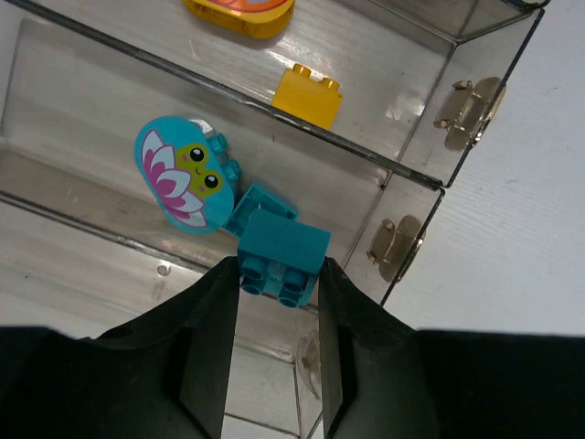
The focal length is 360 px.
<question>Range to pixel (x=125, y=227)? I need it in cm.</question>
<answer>22.1 cm</answer>
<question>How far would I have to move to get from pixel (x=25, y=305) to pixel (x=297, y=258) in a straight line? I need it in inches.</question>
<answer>8.3 in</answer>
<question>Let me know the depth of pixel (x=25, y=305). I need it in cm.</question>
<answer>23.4 cm</answer>
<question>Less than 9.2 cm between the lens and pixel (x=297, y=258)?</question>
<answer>no</answer>
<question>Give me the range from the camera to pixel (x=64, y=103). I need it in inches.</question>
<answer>7.9 in</answer>
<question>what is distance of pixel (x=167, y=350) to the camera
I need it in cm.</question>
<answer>6.8 cm</answer>
